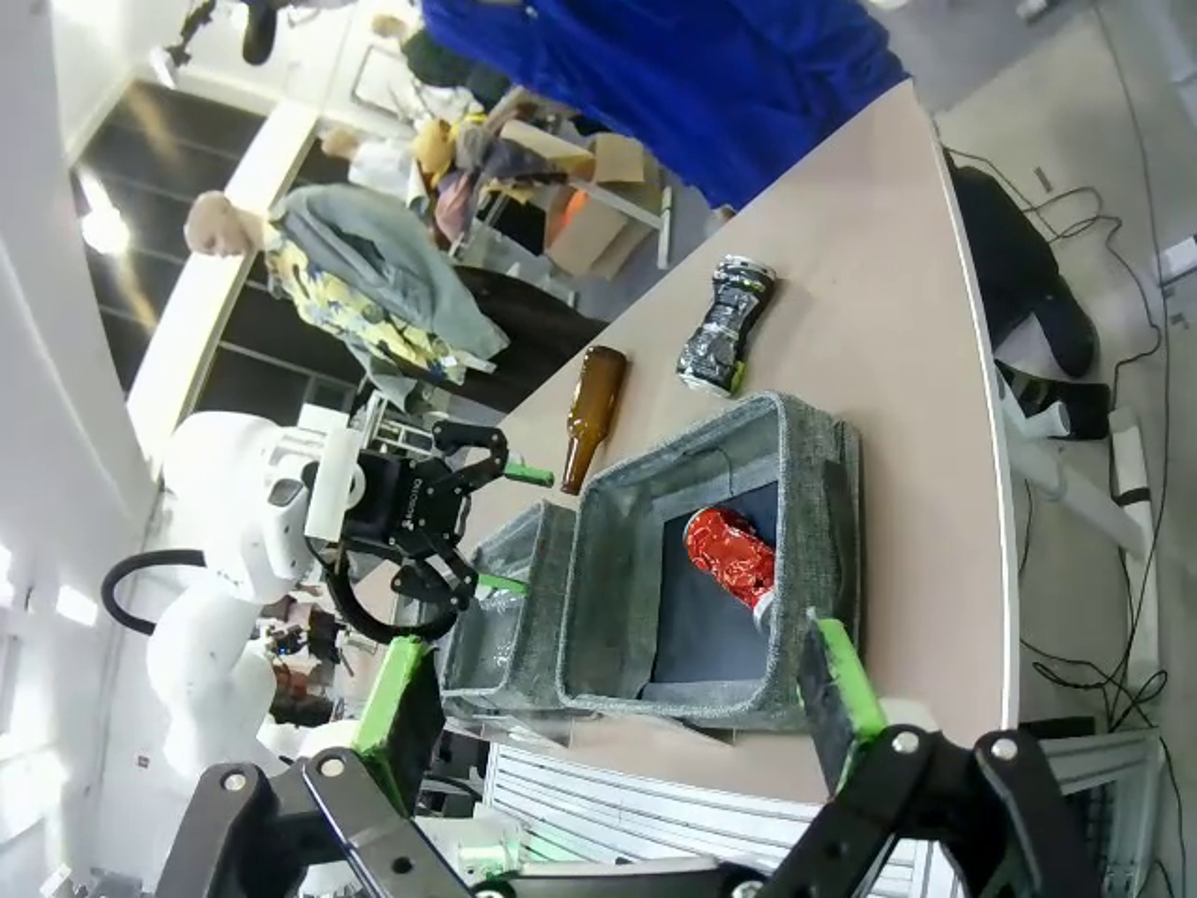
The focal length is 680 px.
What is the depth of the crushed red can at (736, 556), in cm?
52.1
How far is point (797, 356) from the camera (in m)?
0.568
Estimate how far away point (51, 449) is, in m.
2.709
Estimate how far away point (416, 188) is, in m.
2.745
